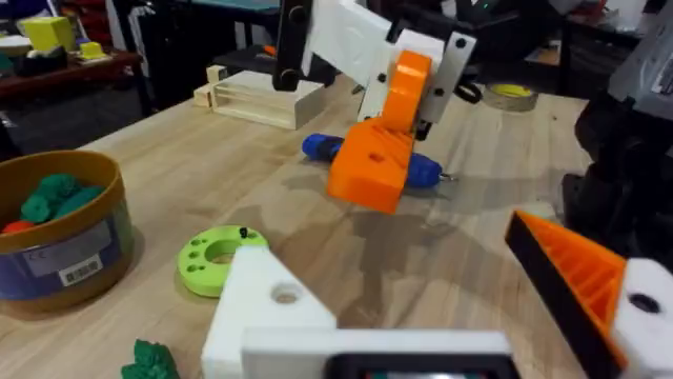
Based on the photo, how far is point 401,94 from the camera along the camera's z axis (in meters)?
0.231

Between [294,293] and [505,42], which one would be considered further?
[505,42]

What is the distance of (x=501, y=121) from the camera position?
2.394 ft

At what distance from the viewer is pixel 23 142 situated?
98.59 inches

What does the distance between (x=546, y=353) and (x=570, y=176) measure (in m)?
0.323

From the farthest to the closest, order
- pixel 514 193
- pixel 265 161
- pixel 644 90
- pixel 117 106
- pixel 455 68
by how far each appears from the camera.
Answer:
pixel 117 106 → pixel 265 161 → pixel 514 193 → pixel 644 90 → pixel 455 68

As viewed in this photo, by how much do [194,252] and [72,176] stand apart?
0.146 metres

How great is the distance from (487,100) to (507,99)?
0.141 ft

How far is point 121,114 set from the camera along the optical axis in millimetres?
2929

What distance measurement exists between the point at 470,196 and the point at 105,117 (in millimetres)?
3073

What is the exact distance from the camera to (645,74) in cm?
33.1

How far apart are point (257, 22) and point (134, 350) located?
171.2 cm

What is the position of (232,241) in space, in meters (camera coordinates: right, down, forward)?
(-0.106, 0.050, 0.402)

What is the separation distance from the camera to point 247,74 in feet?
2.533

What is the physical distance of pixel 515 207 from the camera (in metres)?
0.496

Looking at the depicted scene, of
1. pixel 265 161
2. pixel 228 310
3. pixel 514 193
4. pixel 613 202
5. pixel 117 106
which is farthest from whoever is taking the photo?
pixel 117 106

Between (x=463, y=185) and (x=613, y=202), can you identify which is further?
(x=463, y=185)

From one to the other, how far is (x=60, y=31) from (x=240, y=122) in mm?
1144

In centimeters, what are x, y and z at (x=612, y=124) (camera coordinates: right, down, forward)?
(26.9, -6.6, 36.9)

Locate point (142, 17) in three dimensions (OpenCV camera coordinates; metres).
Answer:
(-1.065, -0.980, 2.133)

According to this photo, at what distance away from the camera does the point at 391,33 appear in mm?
306

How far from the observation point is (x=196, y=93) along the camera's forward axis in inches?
29.61
